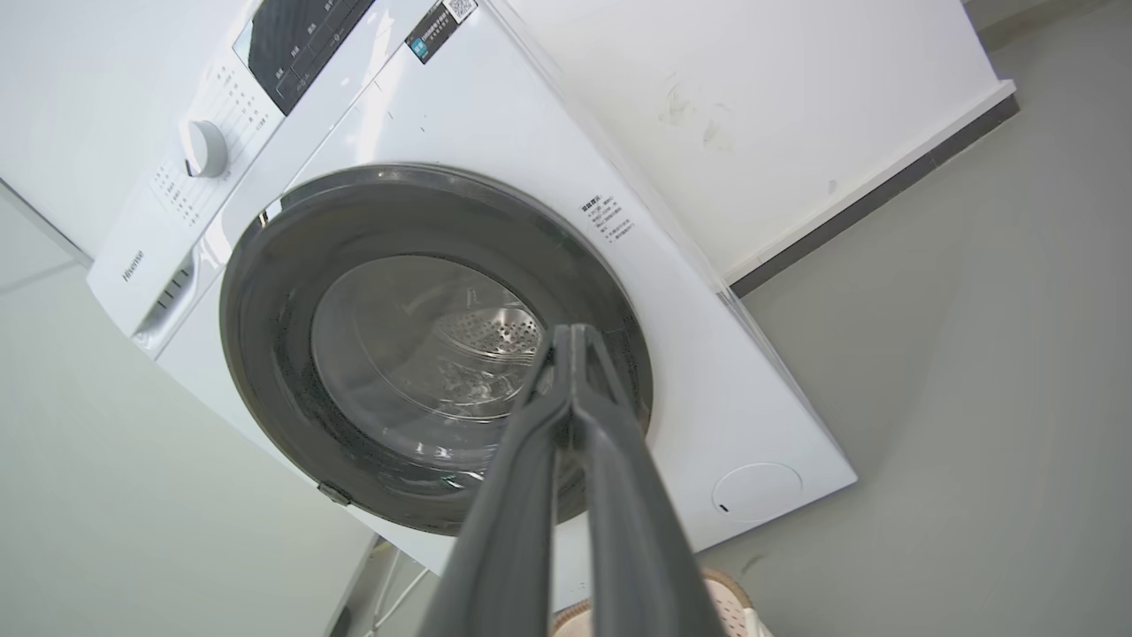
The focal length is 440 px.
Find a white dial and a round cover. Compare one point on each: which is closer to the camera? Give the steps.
White dial: at (203, 149), depth ≈ 41.3 cm
Round cover: at (757, 493), depth ≈ 57.0 cm
Depths: 41.3 < 57.0
Closer: white dial
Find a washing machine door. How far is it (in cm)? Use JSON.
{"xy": [274, 372], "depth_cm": 51.2}
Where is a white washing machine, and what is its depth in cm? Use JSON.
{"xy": [707, 355], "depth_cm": 48.0}
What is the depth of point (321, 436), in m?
0.56
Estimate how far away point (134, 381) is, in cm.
109.2
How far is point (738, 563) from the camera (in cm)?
61.2
